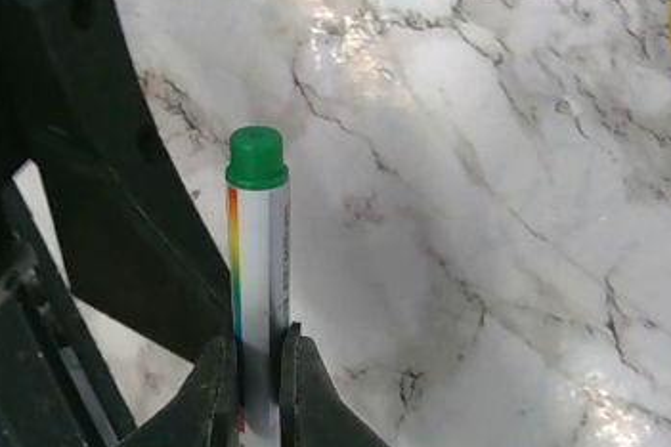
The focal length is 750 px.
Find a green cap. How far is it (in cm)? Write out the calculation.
Position in the image: (257, 146)
Edges: (257, 127), (257, 190)
Apparent span = 190 - 127 = 63 px
Real span ~ 1.0 cm
Depth = focal length * real span / apparent span = 750 * 1.0 / 63 = 11.9 cm
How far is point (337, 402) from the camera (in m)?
0.112
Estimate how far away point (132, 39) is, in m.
0.302
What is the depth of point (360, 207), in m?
0.255
